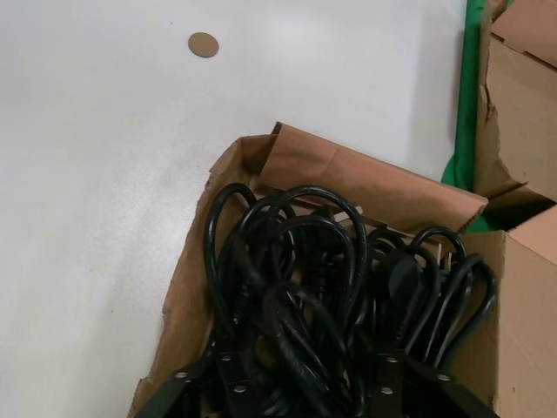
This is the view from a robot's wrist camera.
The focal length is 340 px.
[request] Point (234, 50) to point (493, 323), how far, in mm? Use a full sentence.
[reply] The distance from point (234, 50) to point (493, 323) is 304 mm.
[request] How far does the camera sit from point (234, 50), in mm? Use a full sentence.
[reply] Measured from the camera, point (234, 50) is 304 mm away.
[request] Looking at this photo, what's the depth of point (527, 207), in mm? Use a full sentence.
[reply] Point (527, 207) appears at a camera distance of 291 mm.
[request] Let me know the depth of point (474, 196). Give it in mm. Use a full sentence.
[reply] From where the picture was taken, point (474, 196) is about 260 mm away.
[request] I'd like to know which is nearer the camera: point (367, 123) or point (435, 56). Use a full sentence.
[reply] Between point (367, 123) and point (435, 56), the one that comes first in depth is point (367, 123).
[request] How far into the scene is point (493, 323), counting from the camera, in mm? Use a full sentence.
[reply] In camera coordinates, point (493, 323) has a depth of 245 mm.
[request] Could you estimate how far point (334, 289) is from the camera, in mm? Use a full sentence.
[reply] In this image, the depth of point (334, 289) is roughly 228 mm.
